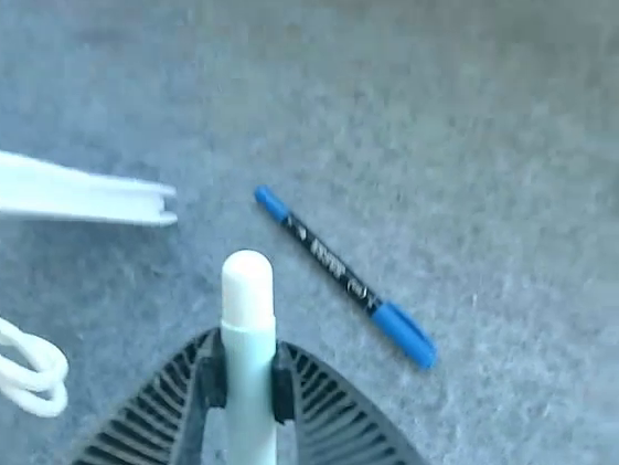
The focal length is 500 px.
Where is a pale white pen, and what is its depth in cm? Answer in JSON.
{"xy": [246, 323], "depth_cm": 12.1}
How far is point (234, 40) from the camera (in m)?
0.346
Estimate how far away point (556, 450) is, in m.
0.258
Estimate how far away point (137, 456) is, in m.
0.087
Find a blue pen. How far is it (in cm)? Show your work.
Location: (343, 275)
Edge pixels: (258, 187), (434, 362)
Size in the image = √((434 − 258)² + (362 − 187)²) = 248 px
Actual size ≈ 14.2 cm
Distance = focal length × actual size / size in the image = 500 × 14.2 / 248 = 28.6 cm
